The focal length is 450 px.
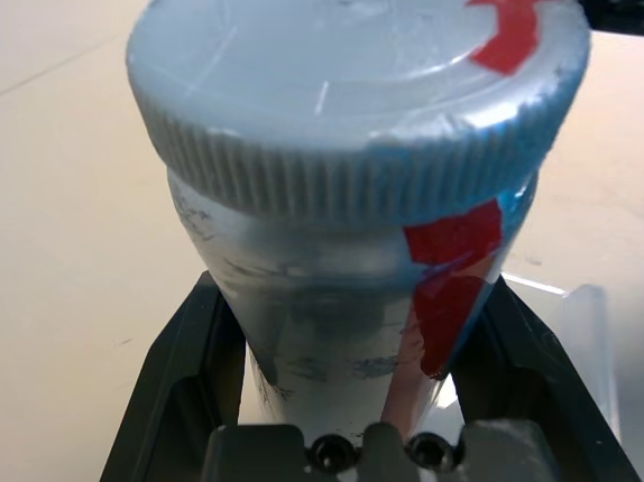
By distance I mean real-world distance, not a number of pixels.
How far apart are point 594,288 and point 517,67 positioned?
0.240 meters

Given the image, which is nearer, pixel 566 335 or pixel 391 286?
pixel 391 286

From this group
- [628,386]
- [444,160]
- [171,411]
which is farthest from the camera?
[628,386]

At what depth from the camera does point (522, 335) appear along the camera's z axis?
0.269 feet

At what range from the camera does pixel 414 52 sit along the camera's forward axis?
0.052 meters

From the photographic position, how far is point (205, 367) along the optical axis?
0.078 m

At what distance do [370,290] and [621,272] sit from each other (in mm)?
258

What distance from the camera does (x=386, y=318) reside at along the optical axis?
0.068 meters

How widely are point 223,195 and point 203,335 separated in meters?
0.041

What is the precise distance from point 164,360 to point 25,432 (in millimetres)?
125

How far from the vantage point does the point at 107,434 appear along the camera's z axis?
0.534 feet

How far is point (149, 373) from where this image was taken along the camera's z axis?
0.077 m

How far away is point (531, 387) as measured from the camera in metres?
0.077

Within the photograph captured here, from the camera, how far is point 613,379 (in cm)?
20.5

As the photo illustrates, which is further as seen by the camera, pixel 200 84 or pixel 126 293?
pixel 126 293

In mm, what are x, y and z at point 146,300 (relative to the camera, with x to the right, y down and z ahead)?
(-85, 29, 211)

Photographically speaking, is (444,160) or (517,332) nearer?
(444,160)

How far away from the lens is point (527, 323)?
0.085m

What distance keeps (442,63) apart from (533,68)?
0.033ft

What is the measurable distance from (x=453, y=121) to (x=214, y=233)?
0.035 metres

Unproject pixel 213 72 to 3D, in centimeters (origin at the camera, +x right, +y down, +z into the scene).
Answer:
(-1.3, -2.0, 5.2)

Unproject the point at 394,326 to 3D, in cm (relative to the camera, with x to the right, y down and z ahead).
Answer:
(1.1, 1.4, 7.0)

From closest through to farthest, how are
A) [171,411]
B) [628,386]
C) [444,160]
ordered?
1. [444,160]
2. [171,411]
3. [628,386]
